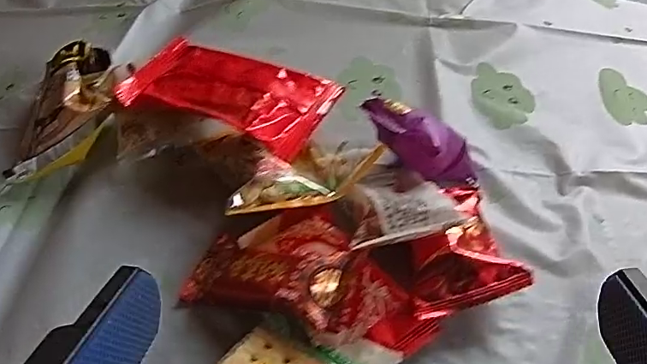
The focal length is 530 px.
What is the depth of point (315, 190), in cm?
23.7
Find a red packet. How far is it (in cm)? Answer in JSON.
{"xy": [314, 281], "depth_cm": 19.5}
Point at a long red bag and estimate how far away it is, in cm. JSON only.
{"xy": [237, 92], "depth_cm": 27.4}
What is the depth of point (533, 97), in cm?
35.6
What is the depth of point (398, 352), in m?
0.20
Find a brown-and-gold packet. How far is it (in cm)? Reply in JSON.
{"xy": [66, 101], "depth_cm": 26.0}
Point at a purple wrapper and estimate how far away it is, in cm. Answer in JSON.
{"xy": [425, 144], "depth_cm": 24.9}
